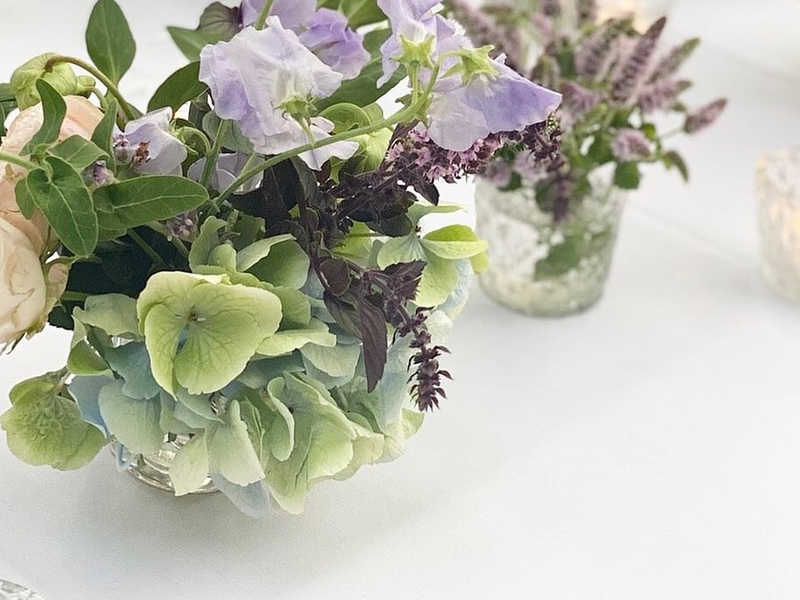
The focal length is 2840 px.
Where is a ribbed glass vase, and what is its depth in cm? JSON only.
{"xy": [546, 251], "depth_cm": 144.7}
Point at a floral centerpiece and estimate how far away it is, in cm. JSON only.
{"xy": [217, 191], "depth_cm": 124.6}
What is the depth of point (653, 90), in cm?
144.0
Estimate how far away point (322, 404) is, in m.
1.226
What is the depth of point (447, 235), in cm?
124.6
